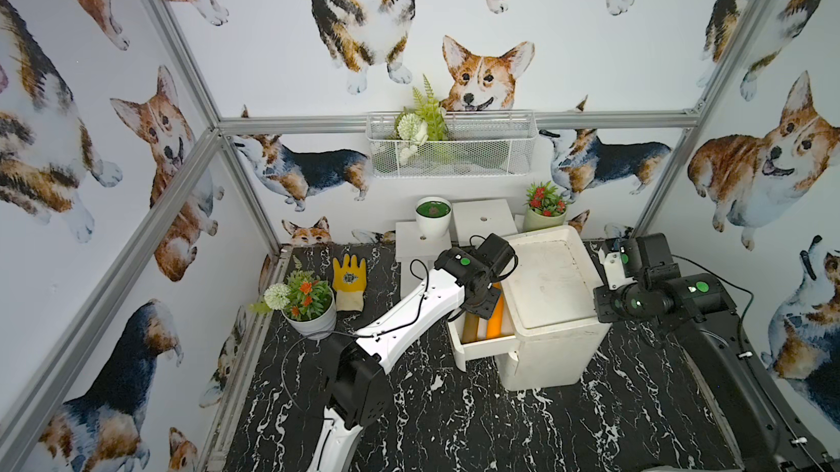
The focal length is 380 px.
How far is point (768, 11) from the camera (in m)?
0.76
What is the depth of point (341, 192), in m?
1.11
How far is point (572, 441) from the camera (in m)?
0.85
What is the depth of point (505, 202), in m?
1.02
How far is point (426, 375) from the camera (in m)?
0.95
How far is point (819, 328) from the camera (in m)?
0.68
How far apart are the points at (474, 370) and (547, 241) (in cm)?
36.6
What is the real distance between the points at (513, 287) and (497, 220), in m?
0.23
